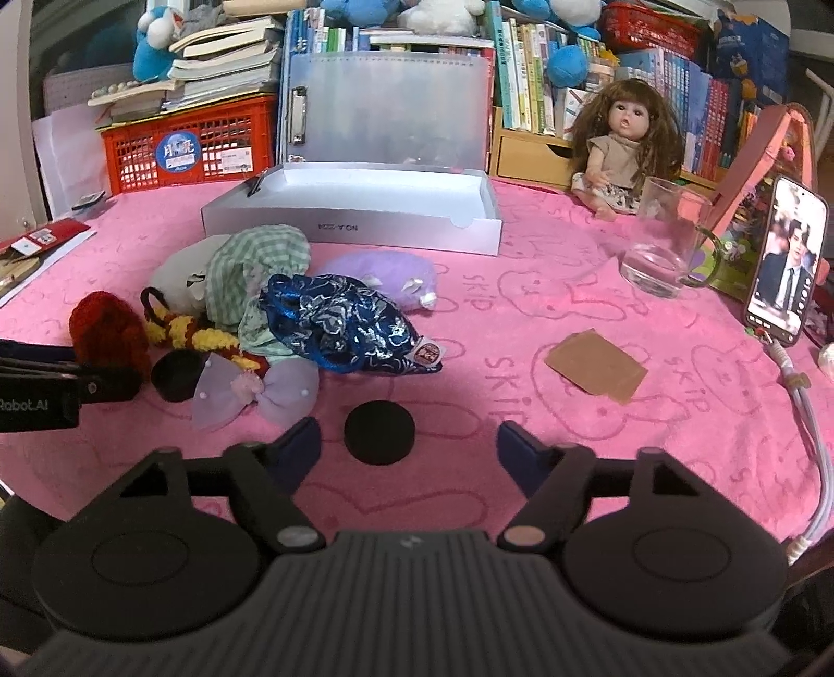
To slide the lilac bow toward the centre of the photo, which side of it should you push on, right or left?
left
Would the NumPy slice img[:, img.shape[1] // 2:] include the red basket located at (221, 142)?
no
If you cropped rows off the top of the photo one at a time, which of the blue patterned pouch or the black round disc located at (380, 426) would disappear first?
the blue patterned pouch
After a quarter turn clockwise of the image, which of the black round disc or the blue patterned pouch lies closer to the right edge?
the blue patterned pouch
